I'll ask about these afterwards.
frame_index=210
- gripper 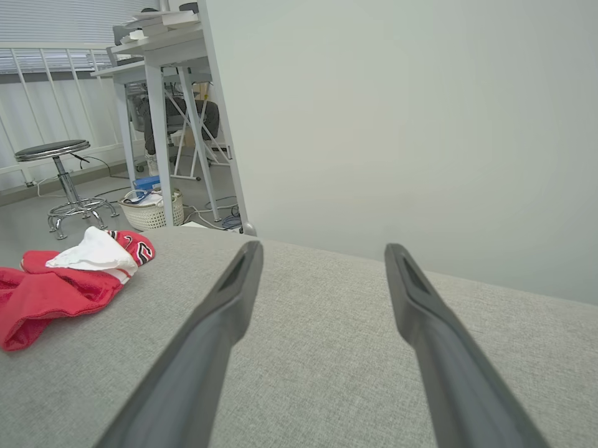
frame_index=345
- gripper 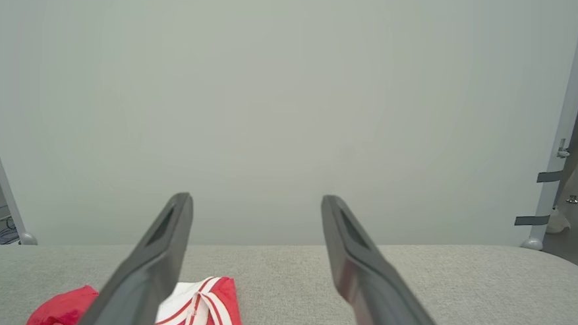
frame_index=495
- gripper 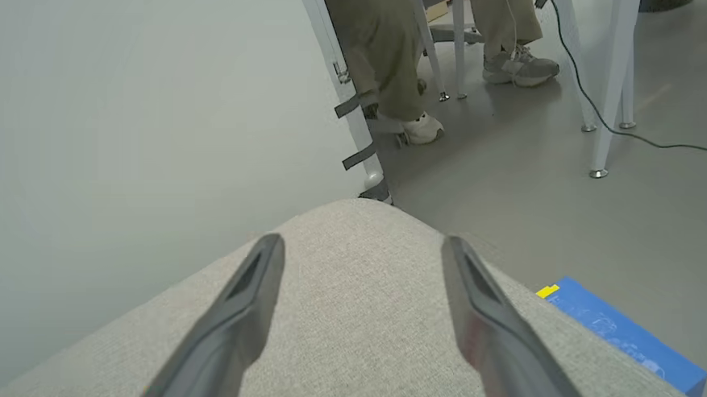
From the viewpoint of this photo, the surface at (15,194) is 20 inches away.
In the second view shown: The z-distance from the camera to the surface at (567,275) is 16 inches.
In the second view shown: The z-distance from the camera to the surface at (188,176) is 27 inches.
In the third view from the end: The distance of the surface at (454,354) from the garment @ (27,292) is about 16 inches.
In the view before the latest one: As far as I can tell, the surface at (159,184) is 27 inches from the camera.
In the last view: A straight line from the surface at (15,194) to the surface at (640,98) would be 71 inches long.
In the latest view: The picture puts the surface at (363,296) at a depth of 13 inches.
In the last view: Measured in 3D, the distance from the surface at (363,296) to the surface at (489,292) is 10 inches.
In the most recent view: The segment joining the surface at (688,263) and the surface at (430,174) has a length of 33 inches.
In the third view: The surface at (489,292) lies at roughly 3 inches from the camera.
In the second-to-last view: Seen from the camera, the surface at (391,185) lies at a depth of 27 inches.
